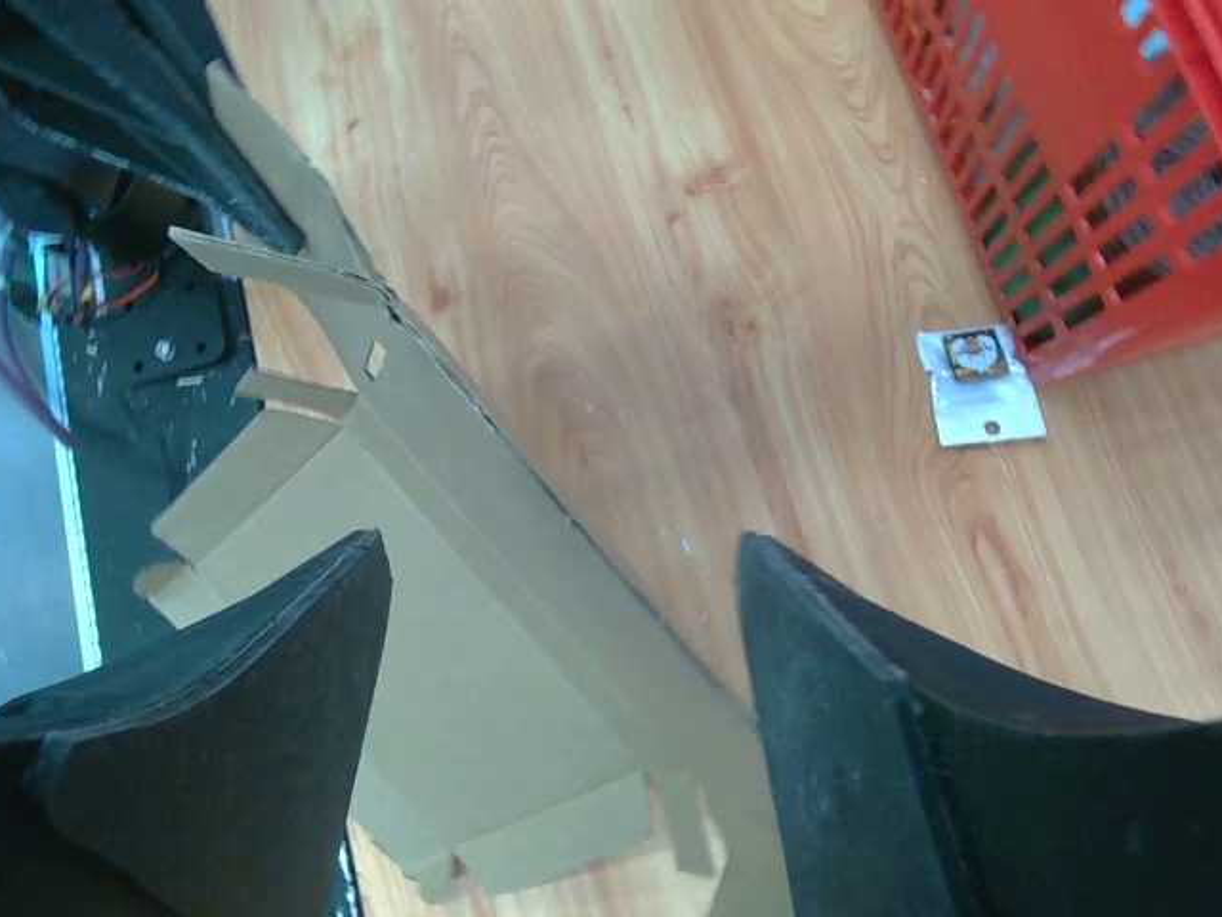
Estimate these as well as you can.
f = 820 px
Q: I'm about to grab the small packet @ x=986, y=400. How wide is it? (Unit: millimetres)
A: Just about 48 mm.
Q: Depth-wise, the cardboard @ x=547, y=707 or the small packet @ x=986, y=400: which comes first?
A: Looks like the cardboard.
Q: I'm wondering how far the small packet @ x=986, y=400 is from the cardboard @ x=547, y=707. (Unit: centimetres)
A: Looks like 27.3 cm.
